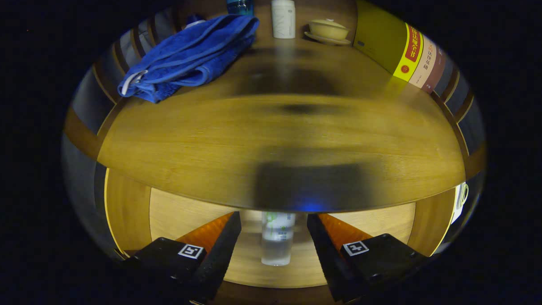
The photo places pixel (312, 98) at a depth of 117 mm.
In this photo, of pixel (354, 218) and pixel (362, 77), the more distant one is pixel (354, 218).
Pixel (312, 98) and pixel (344, 164) are 70 mm apart.
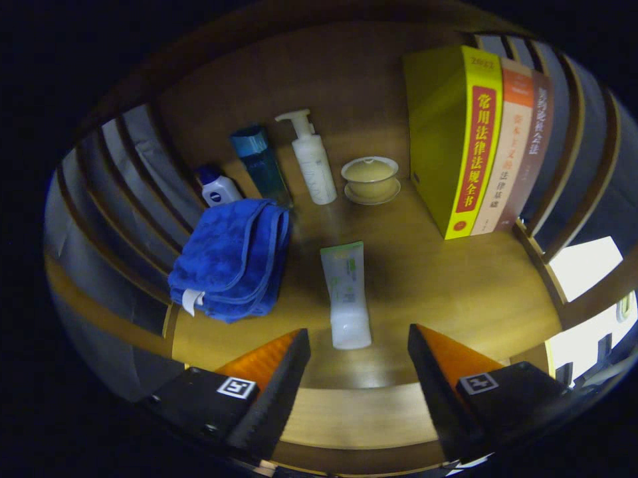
The photo places pixel (334, 97) at a depth of 249 mm.
In this photo, of pixel (443, 381) and pixel (450, 186), the more distant one is pixel (450, 186).
Pixel (244, 328) and pixel (406, 95) are 428 mm apart.
